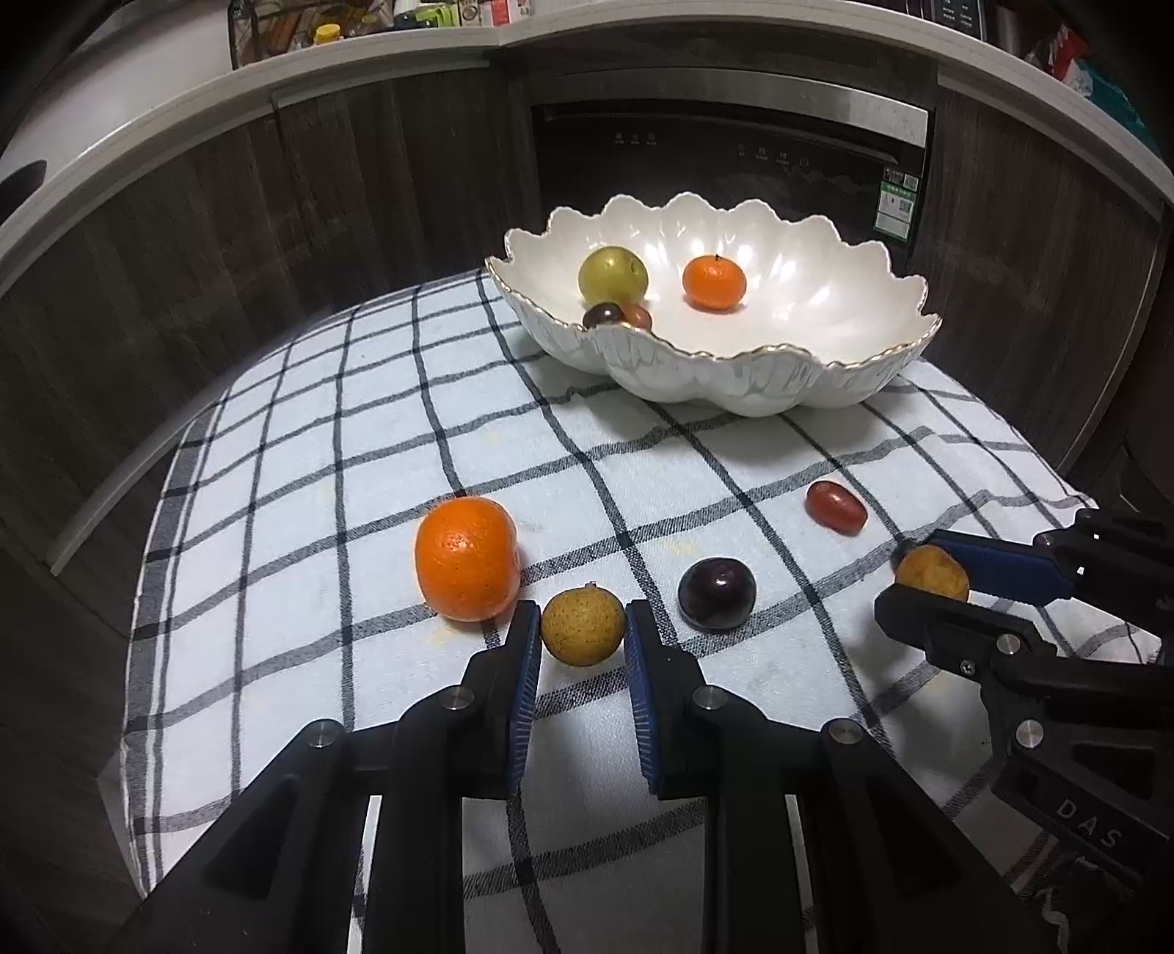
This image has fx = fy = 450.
**Edge to edge, how wide is the large orange mandarin at pixel (467, 541) in inches? Number only.**
1.4

**Is the green fruit at pixel (613, 273) or is the large orange mandarin at pixel (467, 541) the farther one from the camera?**
green fruit

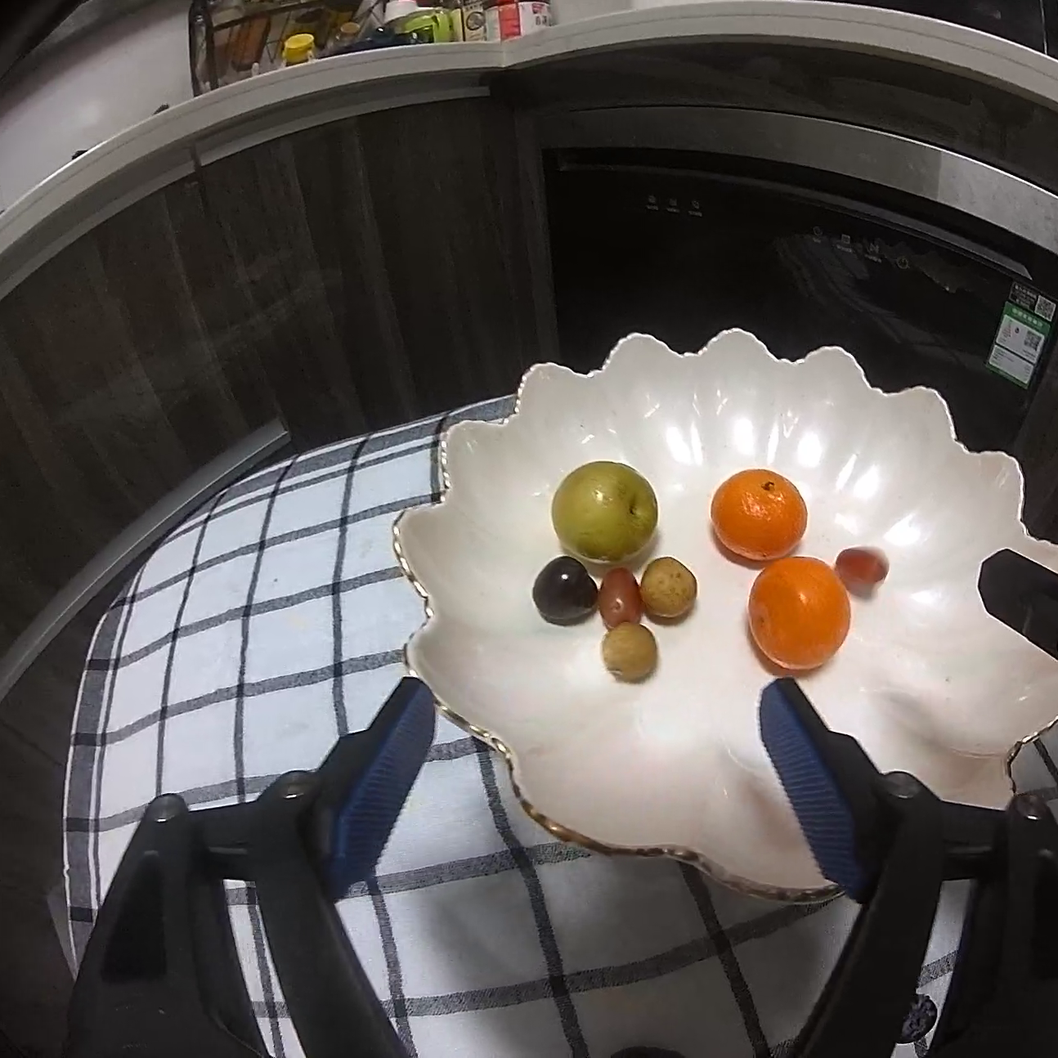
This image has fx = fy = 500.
**Edge to edge, how wide is the green fruit at pixel (604, 506) in inches? Number only.**
1.9

**Is the green fruit at pixel (604, 506) or is the mandarin at pixel (800, 613) the farther one from the camera?**
green fruit

